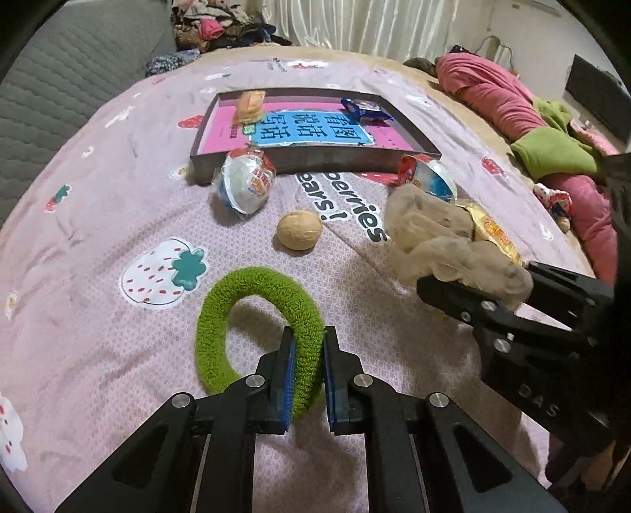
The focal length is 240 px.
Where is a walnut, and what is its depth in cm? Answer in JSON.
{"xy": [299, 230], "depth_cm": 17.4}
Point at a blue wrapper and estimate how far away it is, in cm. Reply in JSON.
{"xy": [365, 109], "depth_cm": 32.0}
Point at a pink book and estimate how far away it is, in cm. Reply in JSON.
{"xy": [312, 128], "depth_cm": 30.5}
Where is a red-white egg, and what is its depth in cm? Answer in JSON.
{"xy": [247, 180], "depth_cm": 18.1}
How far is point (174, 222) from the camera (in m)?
0.19
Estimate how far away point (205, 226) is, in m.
0.19
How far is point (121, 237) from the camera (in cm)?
17.2
